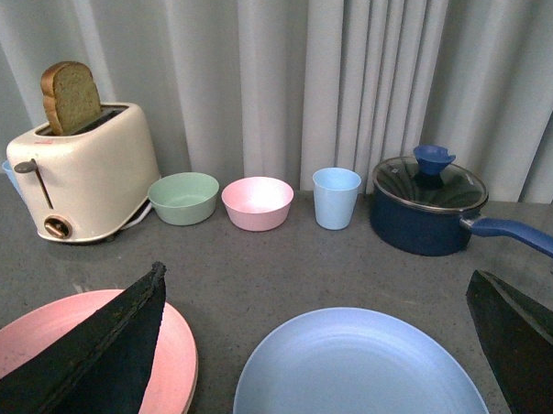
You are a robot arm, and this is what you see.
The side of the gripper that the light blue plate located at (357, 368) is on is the right.
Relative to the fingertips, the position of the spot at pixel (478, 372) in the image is lower.
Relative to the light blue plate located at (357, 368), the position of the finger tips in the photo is higher.
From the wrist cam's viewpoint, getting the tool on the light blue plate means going down.
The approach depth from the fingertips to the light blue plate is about 16.0 cm.
